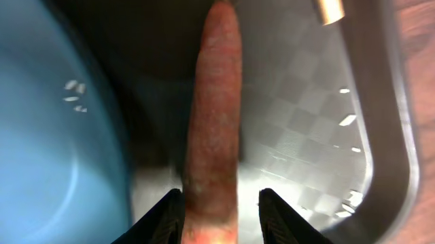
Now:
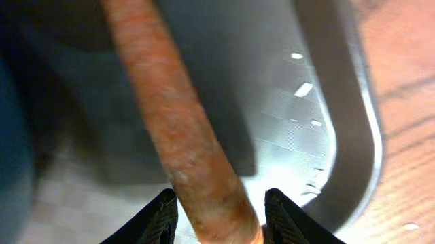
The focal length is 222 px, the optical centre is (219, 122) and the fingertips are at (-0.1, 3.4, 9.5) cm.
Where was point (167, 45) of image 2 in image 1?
[235, 80]
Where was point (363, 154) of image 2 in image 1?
[399, 180]
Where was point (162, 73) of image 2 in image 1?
[222, 101]
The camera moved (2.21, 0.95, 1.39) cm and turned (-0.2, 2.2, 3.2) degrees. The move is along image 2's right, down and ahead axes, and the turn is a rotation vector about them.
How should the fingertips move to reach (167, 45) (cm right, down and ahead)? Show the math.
Match in image 1: (235, 80)
Lens distortion: small
Without the rotation = (235, 80) rotated by (0.2, -2.2, -3.2) degrees = (224, 79)
Shift in x = 224 - 167 = 57 px
Pixels from centre = 224 - 219 = 5 px
Depth = (focal length × move right - pixels from centre × move ahead) / shift = (222 × 2.21 - 5 × 1.39) / 57 = (490.62 - 6.95) / 57 = 483.67 / 57 = 8.5 cm
Right of the camera = (x - centre x) × depth / focal length = (167 - 219) × 8.5 / 222 = -2.0 cm
Down from the camera = (y - centre y) × depth / focal length = (45 - 122) × 8.5 / 222 = -2.9 cm
From the fingertips = (right, down, depth) - fingertips = (-2.0, -2.9, 8.5) - (-0.1, 3.4, 9.5) = (-1.9, -6.3, -1.0) cm
Between the fingers? no
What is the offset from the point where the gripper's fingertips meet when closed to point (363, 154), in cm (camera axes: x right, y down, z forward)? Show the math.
Match in image 1: (399, 180)
Lens distortion: small
Without the rotation = (399, 180) rotated by (0.2, -2.2, -3.2) degrees = (388, 168)
Shift in x = 388 - 363 = 25 px
Pixels from centre = 388 - 219 = 169 px
Depth = (focal length × move right - pixels from centre × move ahead) / shift = (222 × 2.21 - 169 × 1.39) / 25 = (490.62 - 234.91) / 25 = 255.71 / 25 = 10.2 cm
Right of the camera ≈ 6.8 cm
Down from the camera ≈ 1.5 cm
From the fingertips = (right, down, depth) - fingertips = (6.8, 1.5, 10.2) - (-0.1, 3.4, 9.5) = (6.9, -1.9, 0.7) cm
Between the fingers? no
